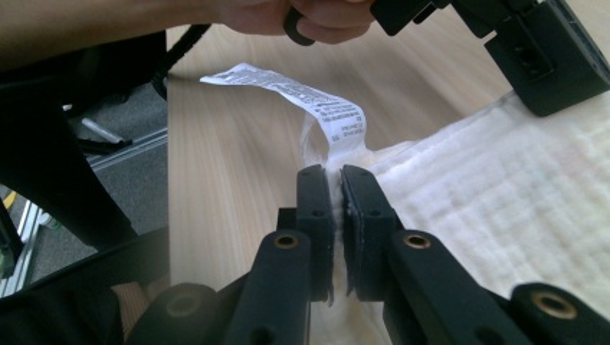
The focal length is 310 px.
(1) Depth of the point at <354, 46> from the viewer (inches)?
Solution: 9.7 inches
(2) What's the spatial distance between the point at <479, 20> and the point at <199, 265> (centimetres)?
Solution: 16.6 centimetres
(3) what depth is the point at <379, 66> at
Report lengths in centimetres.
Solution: 22.6 centimetres
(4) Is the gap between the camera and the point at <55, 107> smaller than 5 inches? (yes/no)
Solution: no
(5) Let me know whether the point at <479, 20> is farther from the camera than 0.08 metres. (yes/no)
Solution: yes
